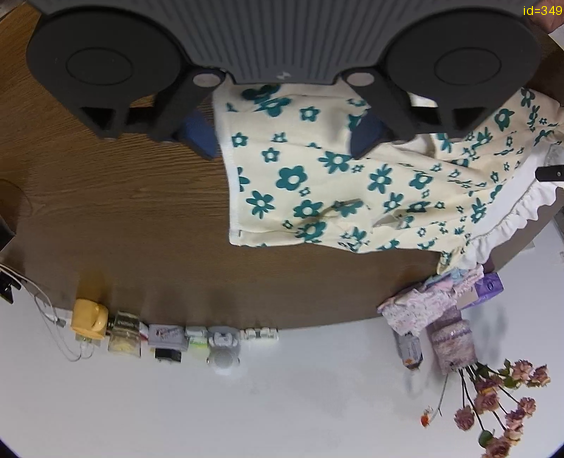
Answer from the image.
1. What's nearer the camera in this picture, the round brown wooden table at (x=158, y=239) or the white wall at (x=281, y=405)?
The round brown wooden table.
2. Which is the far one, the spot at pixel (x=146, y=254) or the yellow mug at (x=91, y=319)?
The yellow mug at (x=91, y=319).
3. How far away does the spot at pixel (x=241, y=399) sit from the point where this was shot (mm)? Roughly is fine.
594 mm.
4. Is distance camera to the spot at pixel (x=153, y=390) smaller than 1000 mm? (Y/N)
Y.
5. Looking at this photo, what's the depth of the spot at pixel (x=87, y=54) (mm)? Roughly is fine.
37 mm.
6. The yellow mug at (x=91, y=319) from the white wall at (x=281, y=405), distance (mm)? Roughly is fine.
532 mm.
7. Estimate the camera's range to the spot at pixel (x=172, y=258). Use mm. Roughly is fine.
347 mm.
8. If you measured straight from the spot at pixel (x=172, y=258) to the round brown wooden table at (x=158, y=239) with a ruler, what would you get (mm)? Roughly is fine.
51 mm.
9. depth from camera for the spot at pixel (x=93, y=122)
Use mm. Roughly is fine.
67 mm.
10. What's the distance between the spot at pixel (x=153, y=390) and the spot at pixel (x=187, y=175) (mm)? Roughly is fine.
689 mm.
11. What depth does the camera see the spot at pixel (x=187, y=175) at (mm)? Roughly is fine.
230 mm.
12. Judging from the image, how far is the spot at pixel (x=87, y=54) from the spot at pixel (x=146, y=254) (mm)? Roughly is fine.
344 mm.
